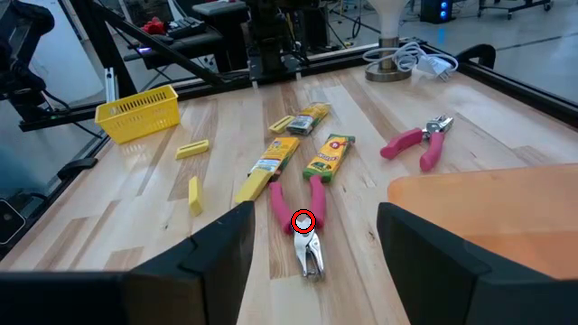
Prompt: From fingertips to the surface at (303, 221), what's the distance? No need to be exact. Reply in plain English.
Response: 8 inches away.

